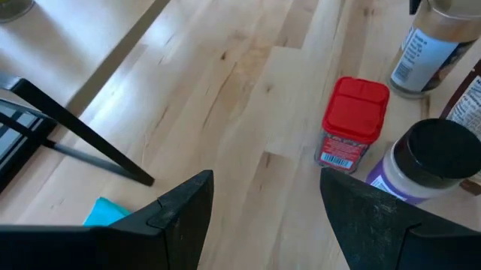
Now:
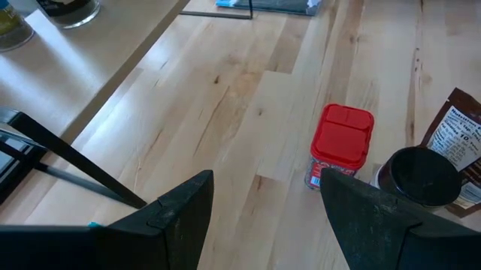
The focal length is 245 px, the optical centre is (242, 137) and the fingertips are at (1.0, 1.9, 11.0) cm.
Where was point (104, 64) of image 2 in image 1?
[106, 34]
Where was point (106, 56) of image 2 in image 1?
[108, 27]
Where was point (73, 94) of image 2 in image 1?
[75, 65]
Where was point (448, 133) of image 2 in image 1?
[470, 106]
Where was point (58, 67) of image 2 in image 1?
[59, 38]
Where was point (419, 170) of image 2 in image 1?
[439, 142]
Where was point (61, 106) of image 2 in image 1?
[63, 77]
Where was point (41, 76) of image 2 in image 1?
[42, 47]
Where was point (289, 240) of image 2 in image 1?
[298, 216]
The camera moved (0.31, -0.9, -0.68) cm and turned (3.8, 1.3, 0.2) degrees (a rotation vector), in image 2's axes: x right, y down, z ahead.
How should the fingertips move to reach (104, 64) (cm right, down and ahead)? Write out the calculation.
Same point in image 1: (106, 34)
Lens distortion: small
Without the rotation = (106, 34) rotated by (-3.8, -1.3, -0.2) degrees = (102, 52)
Parallax in y = 52 - 64 = -12 px
Pixels from centre = 52 - 137 = -85 px
Depth = (focal length * move down - pixels from centre * move ahead) / parallax = (245 * (-0.9) - (-85) * (-0.68)) / (-12) = (-220.5 - 57.8) / (-12) = -278.3 / (-12) = 23.2 cm
Right of the camera ~ -13.2 cm
Down from the camera ~ -7.1 cm
From the fingertips = (right, down, depth) - fingertips = (-13.2, -7.1, 23.2) - (1.0, 1.9, 11.0) = (-14.2, -9.0, 12.2) cm
Between the fingers? no
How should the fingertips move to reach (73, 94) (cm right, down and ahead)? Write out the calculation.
Same point in image 1: (75, 65)
Lens distortion: small
Without the rotation = (75, 65) rotated by (-3.8, -1.3, -0.2) degrees = (69, 82)
Parallax in y = 82 - 94 = -12 px
Pixels from centre = 82 - 137 = -55 px
Depth = (focal length * move down - pixels from centre * move ahead) / parallax = (245 * (-0.9) - (-55) * (-0.68)) / (-12) = (-220.5 - 37.4) / (-12) = -257.9 / (-12) = 21.5 cm
Right of the camera ~ -15.1 cm
Down from the camera ~ -3.9 cm
From the fingertips = (right, down, depth) - fingertips = (-15.1, -3.9, 21.5) - (1.0, 1.9, 11.0) = (-16.1, -5.8, 10.5) cm
Between the fingers? no
